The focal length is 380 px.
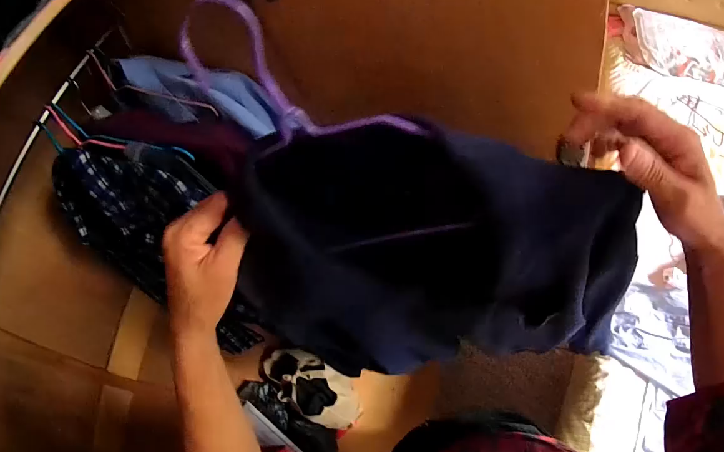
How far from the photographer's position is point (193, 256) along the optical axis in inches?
9.91

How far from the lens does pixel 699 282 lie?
0.650ft

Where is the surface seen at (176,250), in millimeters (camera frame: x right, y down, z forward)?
(-132, 13, 245)

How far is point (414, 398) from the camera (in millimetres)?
1218

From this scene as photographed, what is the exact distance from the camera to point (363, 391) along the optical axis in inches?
49.34

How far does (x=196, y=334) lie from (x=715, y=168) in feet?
4.73

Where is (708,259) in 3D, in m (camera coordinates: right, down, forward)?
(0.234, 0.017, 0.181)

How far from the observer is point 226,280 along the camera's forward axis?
26.5 cm

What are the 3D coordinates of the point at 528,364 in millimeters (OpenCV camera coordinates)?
(570, 487, 1183)

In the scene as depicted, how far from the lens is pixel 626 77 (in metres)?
1.14

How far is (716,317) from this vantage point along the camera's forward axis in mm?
182

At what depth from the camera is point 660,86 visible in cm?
107.4

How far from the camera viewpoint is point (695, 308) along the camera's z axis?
8.29 inches
